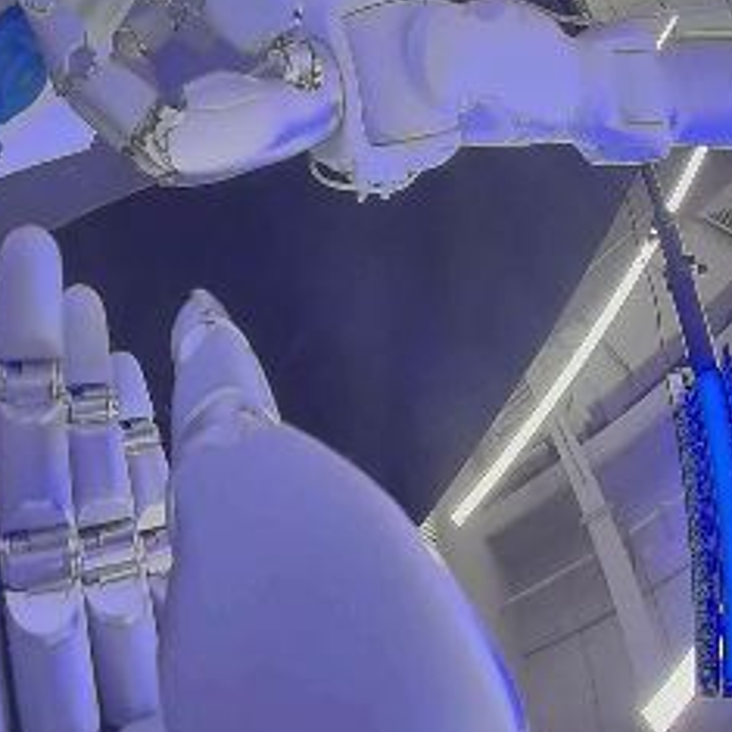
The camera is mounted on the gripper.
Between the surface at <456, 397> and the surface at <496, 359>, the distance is 0.5 ft.
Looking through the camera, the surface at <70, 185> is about 1.1 ft away.
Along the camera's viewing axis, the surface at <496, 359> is 4.4 ft out.
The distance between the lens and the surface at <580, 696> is 6.1 ft.
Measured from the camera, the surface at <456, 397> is 4.4 ft away.
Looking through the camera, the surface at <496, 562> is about 9.4 ft away.
